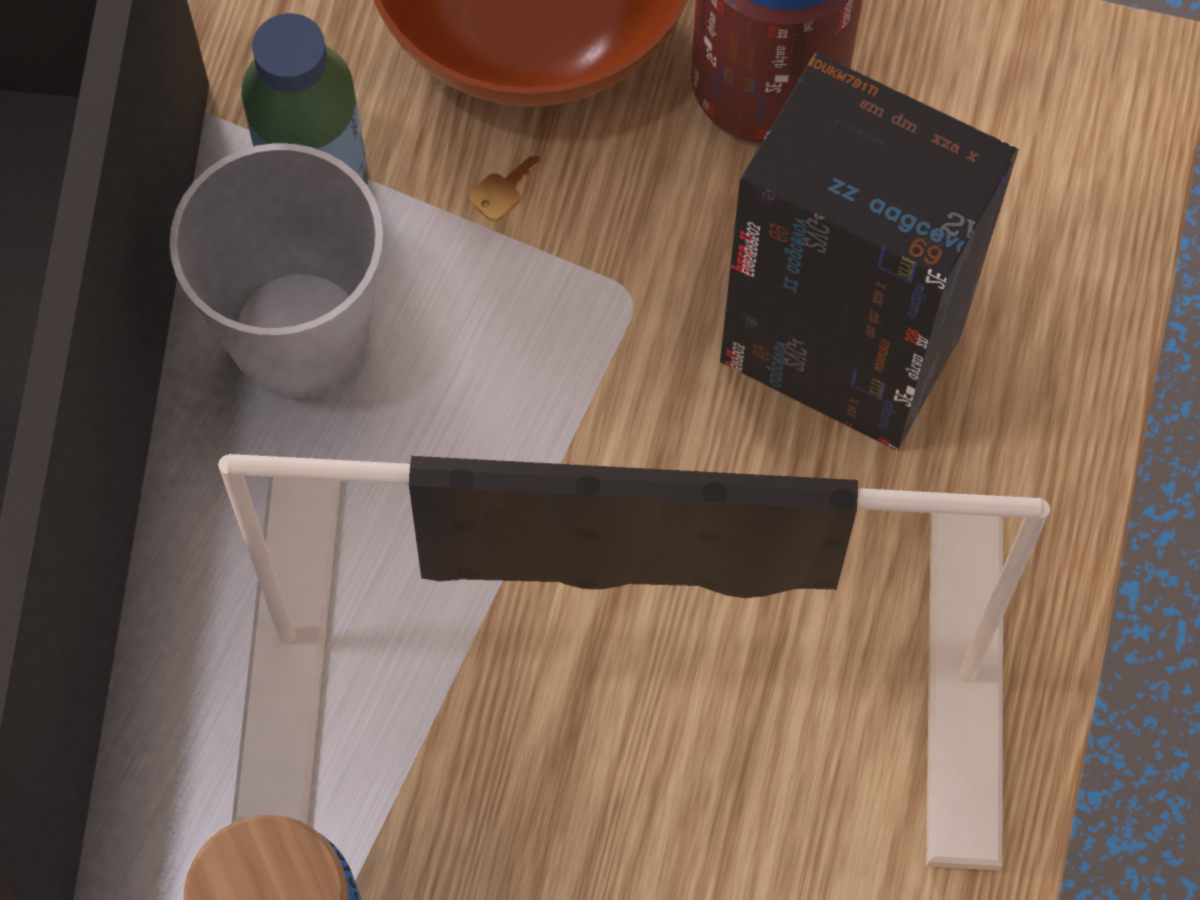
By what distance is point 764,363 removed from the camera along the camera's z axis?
118.0cm

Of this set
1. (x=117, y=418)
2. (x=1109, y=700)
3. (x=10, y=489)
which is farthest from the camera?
(x=1109, y=700)

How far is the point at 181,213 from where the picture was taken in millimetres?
1122

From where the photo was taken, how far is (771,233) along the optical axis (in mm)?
1067

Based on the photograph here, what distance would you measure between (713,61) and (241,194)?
0.704 feet

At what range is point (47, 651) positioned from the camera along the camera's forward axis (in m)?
1.029

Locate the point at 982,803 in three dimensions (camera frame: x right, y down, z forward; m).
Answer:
(0.157, 0.145, 1.119)

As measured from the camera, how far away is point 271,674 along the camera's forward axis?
1138 millimetres

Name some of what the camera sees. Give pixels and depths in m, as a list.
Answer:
- key (501, 191): 1.232 m
- box (859, 248): 1.040 m

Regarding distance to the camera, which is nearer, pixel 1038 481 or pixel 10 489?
pixel 10 489

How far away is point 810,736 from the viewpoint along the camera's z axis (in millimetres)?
1142

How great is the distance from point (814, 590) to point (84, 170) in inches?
13.94

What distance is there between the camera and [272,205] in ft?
3.828

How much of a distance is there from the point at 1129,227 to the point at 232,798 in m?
0.471

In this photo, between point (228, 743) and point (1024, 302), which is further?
point (1024, 302)

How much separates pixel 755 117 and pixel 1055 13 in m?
0.162

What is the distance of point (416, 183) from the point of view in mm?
1236

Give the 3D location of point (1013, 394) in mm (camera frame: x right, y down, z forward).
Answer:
(181, -24, 1199)
